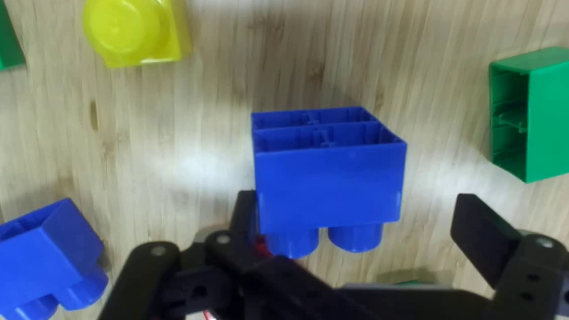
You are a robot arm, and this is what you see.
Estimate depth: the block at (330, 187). About 0.144 metres.
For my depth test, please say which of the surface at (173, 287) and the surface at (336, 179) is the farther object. The surface at (336, 179).
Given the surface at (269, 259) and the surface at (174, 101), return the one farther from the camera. The surface at (174, 101).
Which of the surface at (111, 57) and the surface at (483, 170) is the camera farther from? The surface at (483, 170).
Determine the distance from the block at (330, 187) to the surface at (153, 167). About 0.114 metres.
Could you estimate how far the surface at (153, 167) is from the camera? About 0.209 metres.
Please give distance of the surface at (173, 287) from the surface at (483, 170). About 0.202 metres.
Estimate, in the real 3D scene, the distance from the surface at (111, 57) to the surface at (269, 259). About 0.096 metres.
